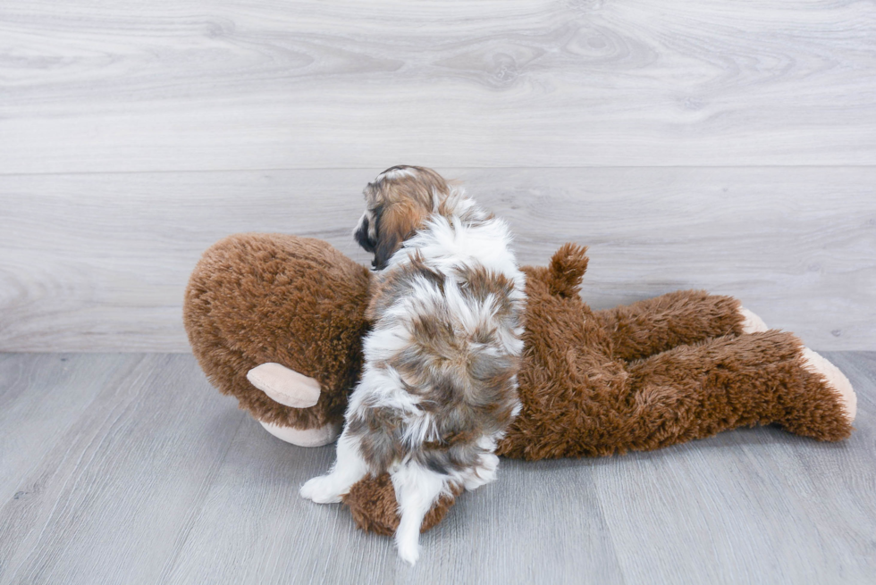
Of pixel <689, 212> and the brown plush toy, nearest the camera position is the brown plush toy.
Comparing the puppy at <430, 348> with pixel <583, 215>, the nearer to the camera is the puppy at <430, 348>.
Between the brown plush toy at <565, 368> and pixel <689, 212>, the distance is 22.9 centimeters.
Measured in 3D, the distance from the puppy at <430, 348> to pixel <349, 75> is 29.5 centimeters.
